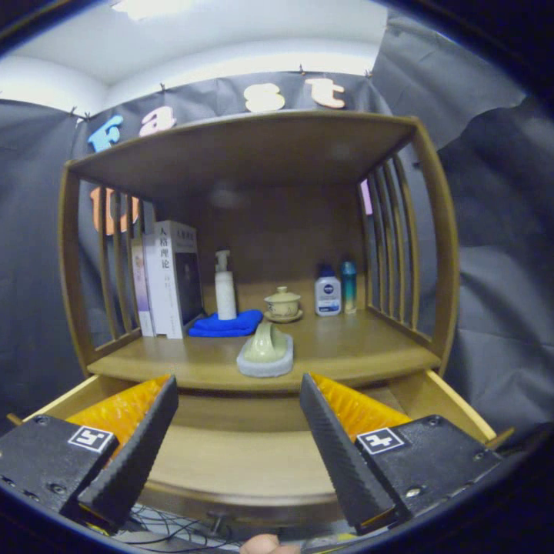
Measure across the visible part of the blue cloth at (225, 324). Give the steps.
Real span ≈ 14.5 cm
Endpoints: (190, 328), (260, 321)
Span in pixels = sqrt((260 - 190)^2 + (328 - 321)^2) = 70 px
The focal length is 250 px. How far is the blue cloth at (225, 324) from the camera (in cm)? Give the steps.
Depth = focal length * real span / span in pixels = 250 * 14.5 / 70 = 51.8 cm
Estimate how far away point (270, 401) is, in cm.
39.4
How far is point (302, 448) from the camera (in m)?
0.254
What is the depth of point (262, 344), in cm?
30.7
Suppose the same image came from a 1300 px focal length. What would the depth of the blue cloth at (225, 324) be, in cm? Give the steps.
Depth = focal length * real span / span in pixels = 1300 * 14.5 / 70 = 269.3 cm
